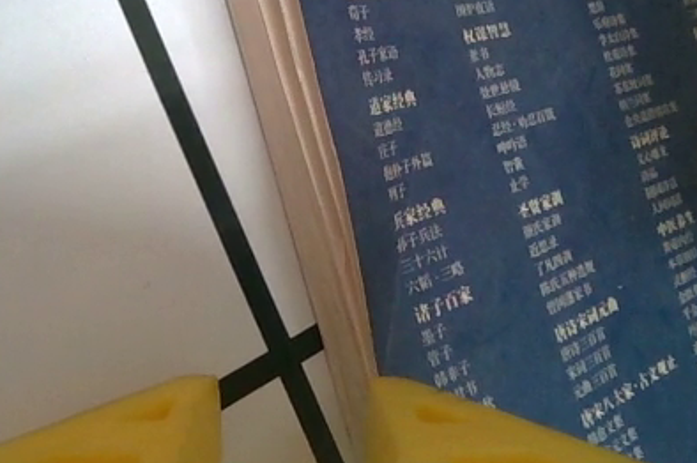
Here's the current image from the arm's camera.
Measure the sideways offset of the dark blue book seen at (552, 80) from the jaws. (Unit: cm) Number only. Positive means right.
4.5
I'd like the distance from the camera to the dark blue book seen at (552, 80). (Unit: cm) Number only.
12.3
In the wrist-mounted camera's frame, is an up or a down shift needed to point at the dark blue book seen at (552, 80)?
up
